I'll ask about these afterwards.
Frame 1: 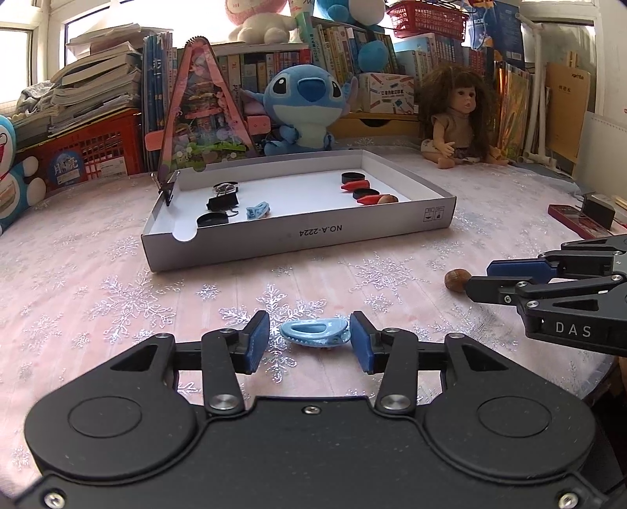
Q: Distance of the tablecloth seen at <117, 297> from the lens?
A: Roughly 19.3 centimeters
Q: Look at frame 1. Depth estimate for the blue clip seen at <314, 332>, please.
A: Roughly 15.9 centimeters
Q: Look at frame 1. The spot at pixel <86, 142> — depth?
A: Roughly 44.1 centimeters
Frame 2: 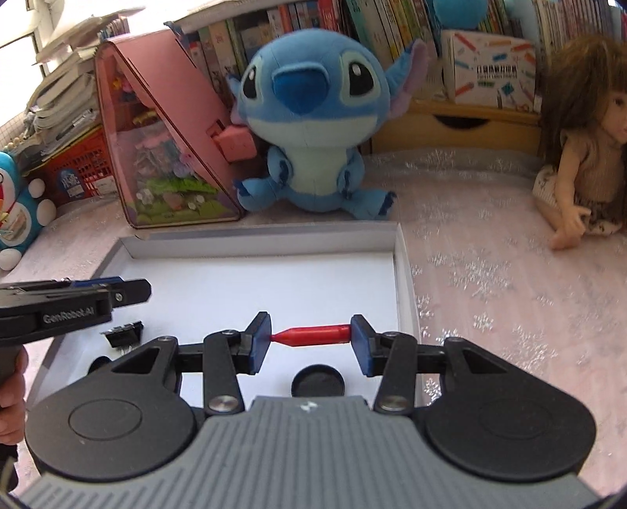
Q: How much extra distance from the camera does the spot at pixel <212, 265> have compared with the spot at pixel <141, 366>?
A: Roughly 20.3 centimeters
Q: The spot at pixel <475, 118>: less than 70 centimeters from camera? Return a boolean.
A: True
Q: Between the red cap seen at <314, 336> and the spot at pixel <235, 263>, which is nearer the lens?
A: The red cap seen at <314, 336>
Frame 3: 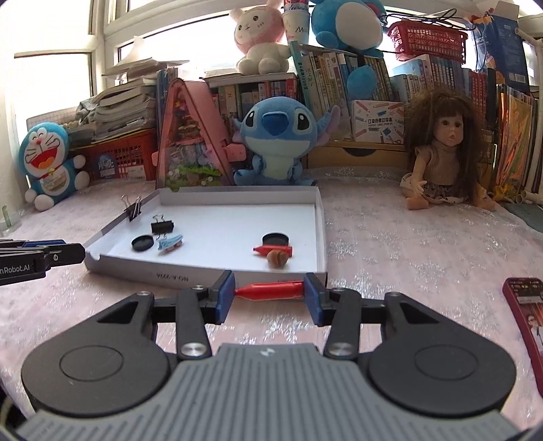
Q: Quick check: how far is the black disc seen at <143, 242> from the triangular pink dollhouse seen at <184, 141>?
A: Roughly 25.8 centimeters
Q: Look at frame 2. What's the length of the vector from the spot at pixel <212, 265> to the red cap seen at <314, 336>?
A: Roughly 17.1 centimeters
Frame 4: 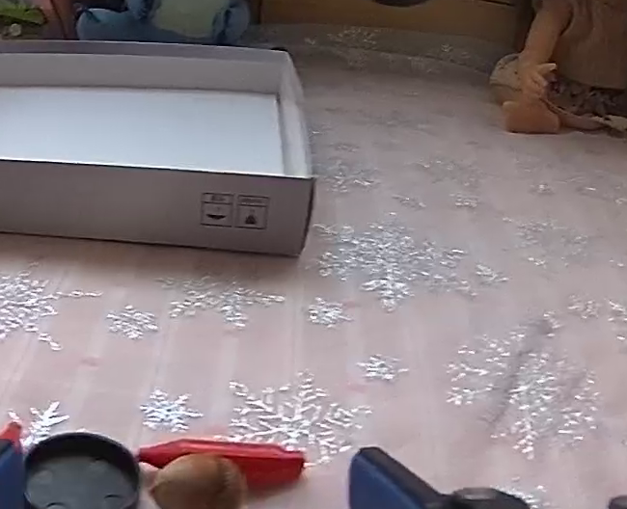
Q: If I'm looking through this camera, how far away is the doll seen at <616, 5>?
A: Roughly 52.9 centimeters
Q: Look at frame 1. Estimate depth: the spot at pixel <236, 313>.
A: Roughly 18.7 centimeters
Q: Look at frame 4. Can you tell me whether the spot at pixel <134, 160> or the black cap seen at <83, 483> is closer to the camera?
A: The black cap seen at <83, 483>
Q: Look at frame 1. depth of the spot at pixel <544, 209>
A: Roughly 35.5 centimeters
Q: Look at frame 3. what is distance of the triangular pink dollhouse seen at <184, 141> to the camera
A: Roughly 49.8 centimeters
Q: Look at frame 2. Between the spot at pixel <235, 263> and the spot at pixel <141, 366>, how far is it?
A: Roughly 20.2 centimeters
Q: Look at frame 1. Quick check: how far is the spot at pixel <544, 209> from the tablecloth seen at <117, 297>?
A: Roughly 55.9 centimeters
